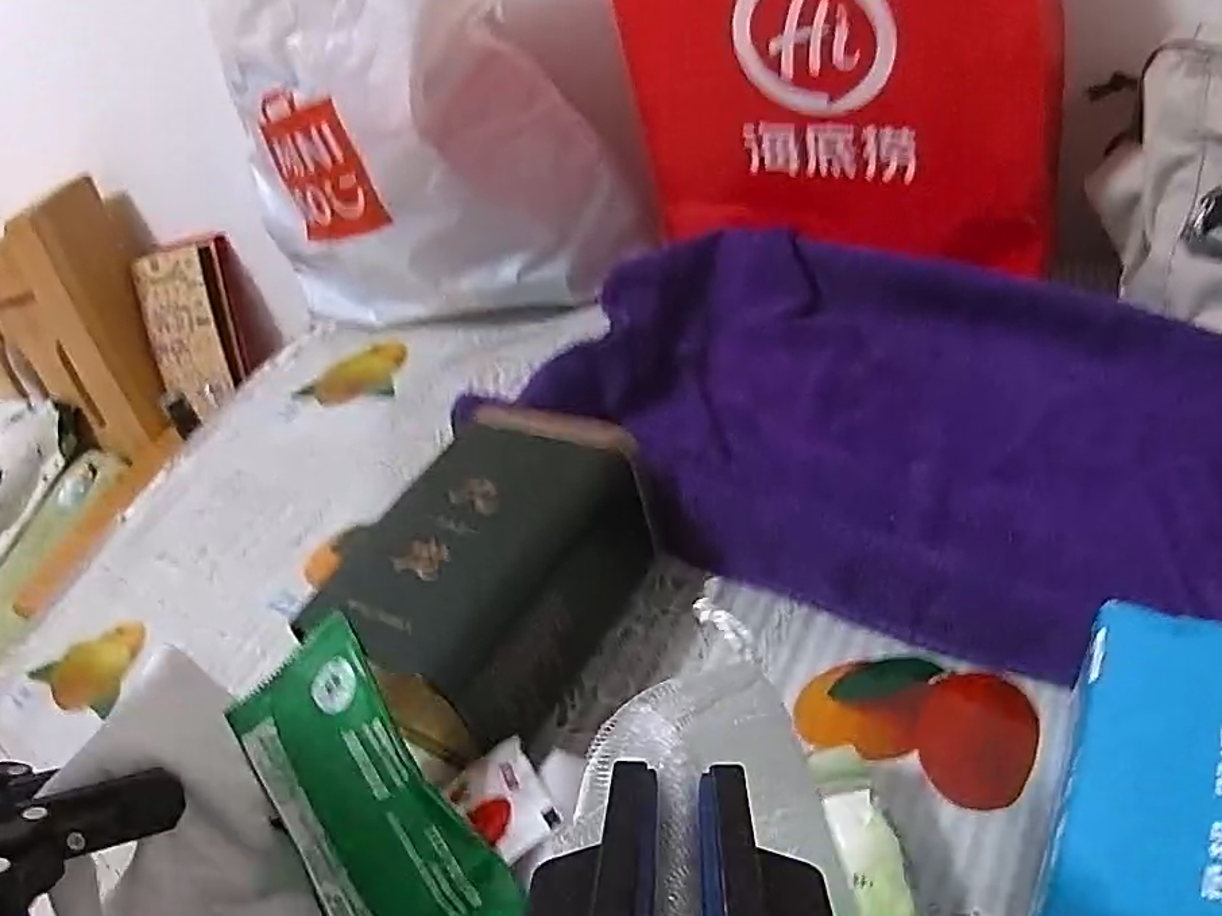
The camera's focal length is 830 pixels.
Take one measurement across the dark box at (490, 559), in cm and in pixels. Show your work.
Physical size ≈ 9.0 cm
Edge pixels: (413, 485), (591, 655)
Size in the image = √((591 − 413)² + (655 − 485)²) = 246 px
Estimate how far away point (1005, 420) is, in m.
0.356
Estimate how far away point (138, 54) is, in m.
0.591
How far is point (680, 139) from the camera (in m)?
0.428
